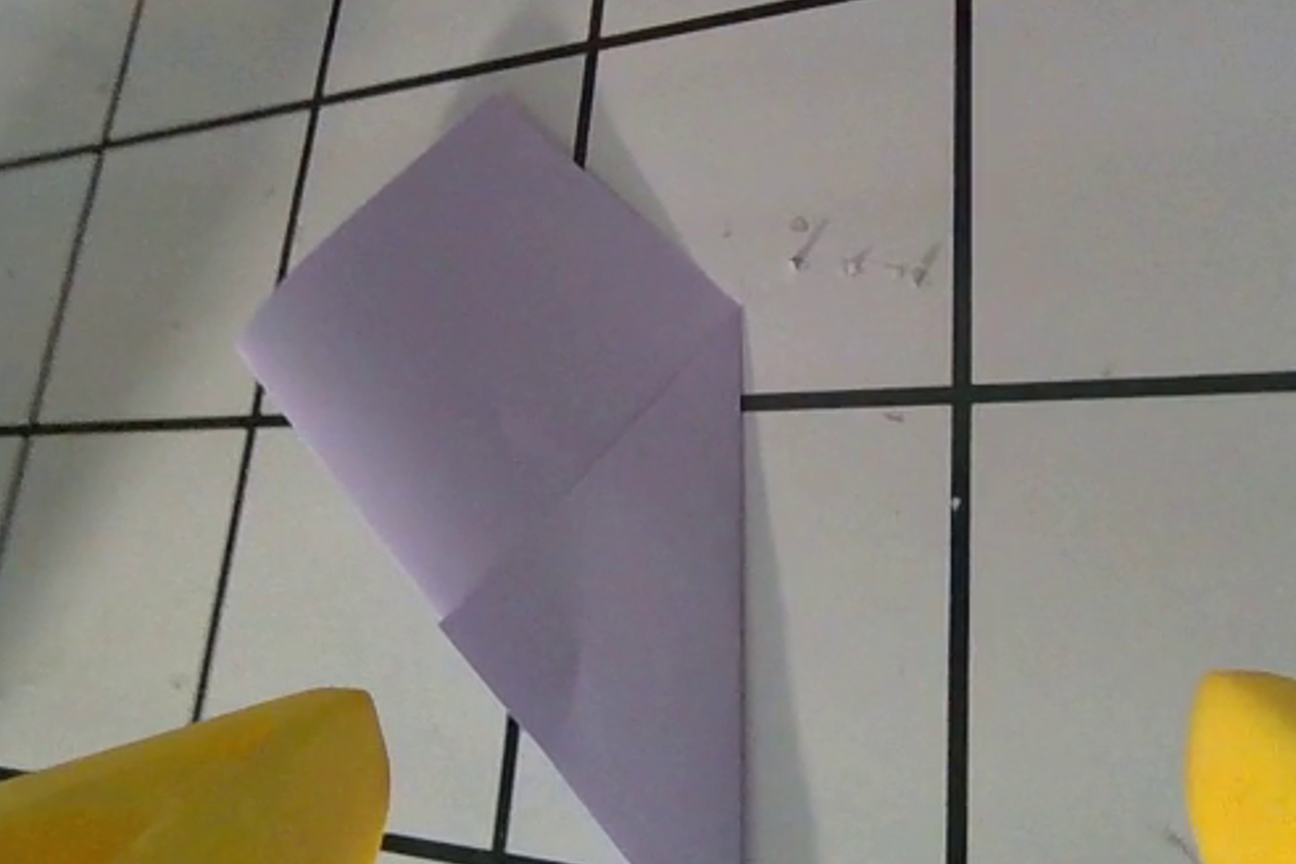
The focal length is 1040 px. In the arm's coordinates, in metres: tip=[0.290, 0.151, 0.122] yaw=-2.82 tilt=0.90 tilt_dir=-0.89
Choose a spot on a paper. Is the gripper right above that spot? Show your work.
Paper: pixel (549, 504)
Going straight down, the gripper lands at: (1026, 739)
Error right in the image ≈ -0.103 m
Error up in the image ≈ 0.053 m
Image right, in the arm's axes = (cos(yaw), sin(yaw)) = (cos(-2.82), sin(-2.82)) = (-0.949, -0.316)
Image up, in the arm's axes = (-sin(yaw), cos(yaw)) = (0.316, -0.949)
Move = error right × image right + error up × image up = -0.103 × (-0.949, -0.316) + 0.053 × (0.316, -0.949) = (0.114, -0.018) m
New position = tip + move = (0.290, 0.151) + (0.114, -0.018) = (0.404, 0.133) m
Length of the move = √(0.114² + (-0.018)²) = 0.115 m
Lined up (within 0.02 m)? 0.115 ≥ 0.02, so no
